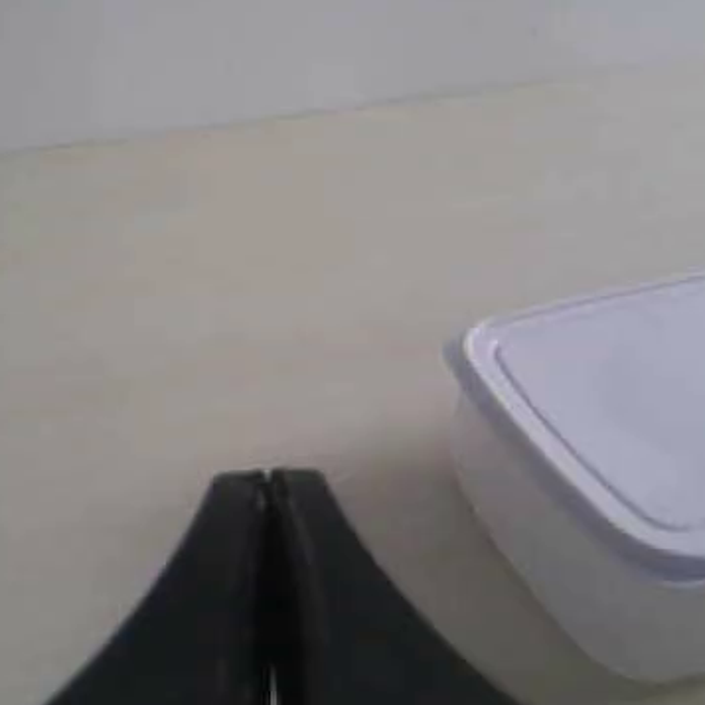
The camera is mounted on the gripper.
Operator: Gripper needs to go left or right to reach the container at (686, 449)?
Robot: With the gripper as reference, the container at (686, 449) sits to the right.
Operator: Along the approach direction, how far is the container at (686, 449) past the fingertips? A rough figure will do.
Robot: The forward offset of the container at (686, 449) from the gripper's fingertips along the approach axis is 18 centimetres.
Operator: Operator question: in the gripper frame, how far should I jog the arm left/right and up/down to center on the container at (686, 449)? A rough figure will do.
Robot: The alignment correction needed for the container at (686, 449) in the end effector's frame is 14 centimetres right and 9 centimetres down.
